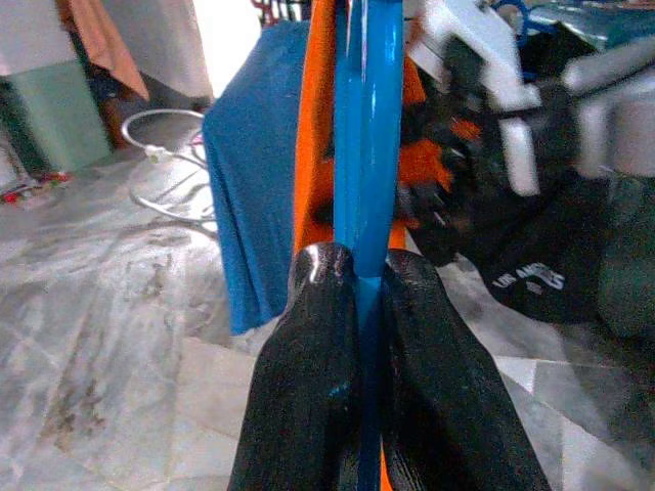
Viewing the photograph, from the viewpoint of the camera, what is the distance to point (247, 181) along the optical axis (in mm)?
756

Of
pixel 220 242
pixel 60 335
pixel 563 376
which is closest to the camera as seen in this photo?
pixel 220 242

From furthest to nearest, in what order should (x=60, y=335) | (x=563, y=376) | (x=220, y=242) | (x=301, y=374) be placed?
1. (x=60, y=335)
2. (x=563, y=376)
3. (x=220, y=242)
4. (x=301, y=374)

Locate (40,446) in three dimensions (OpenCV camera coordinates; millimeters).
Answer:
(-634, 439, 903)

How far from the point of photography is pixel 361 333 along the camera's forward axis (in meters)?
0.080

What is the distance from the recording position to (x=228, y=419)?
36.48 inches

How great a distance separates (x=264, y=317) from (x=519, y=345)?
0.647 meters

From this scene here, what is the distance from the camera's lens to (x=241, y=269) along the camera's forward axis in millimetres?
793

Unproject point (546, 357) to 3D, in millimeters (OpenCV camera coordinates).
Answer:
(522, 276, 1014)

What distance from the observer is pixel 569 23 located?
1.034m

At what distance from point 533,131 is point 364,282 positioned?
195 mm

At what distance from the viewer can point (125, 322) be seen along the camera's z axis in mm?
1205

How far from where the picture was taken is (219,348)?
1102mm

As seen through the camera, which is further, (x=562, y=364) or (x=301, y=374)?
(x=562, y=364)

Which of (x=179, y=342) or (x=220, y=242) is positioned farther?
(x=179, y=342)

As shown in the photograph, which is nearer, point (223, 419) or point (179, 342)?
point (223, 419)

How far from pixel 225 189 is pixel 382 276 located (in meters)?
0.697

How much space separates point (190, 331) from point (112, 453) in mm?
353

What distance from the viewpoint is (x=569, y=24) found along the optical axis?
40.58 inches

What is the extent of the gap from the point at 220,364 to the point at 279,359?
1069mm

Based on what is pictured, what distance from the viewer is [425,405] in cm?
6.0

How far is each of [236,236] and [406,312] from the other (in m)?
0.729

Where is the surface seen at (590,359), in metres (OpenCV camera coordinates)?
(0.621, 0.277, 0.999)
